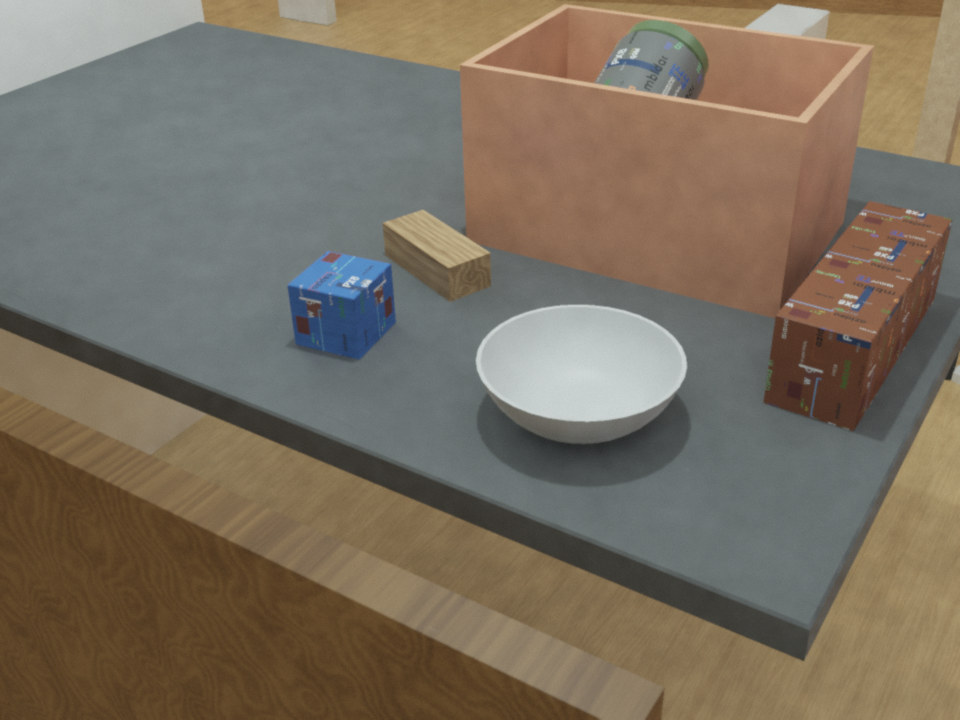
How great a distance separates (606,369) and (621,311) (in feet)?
0.149

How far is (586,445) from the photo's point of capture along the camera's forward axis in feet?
2.543

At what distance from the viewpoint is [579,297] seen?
0.946 m

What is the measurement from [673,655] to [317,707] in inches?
43.75

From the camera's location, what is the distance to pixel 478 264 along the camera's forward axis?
0.945 meters

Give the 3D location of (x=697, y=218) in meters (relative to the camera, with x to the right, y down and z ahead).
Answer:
(0.178, -0.116, 0.900)

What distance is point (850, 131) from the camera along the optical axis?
0.965 m

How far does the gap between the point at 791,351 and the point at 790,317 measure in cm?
2.6

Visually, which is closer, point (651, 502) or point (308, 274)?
point (651, 502)

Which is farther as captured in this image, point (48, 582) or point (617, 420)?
point (617, 420)

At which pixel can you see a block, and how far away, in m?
[437, 255], 0.946 m

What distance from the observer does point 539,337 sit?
0.839 metres

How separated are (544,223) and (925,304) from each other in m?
0.326

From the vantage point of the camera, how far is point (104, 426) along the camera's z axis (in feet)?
5.661

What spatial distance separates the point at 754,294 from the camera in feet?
2.979

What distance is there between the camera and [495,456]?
30.22 inches

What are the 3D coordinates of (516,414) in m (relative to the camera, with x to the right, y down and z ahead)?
(0.025, 0.037, 0.741)

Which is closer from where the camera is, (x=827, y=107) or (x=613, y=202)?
(x=827, y=107)
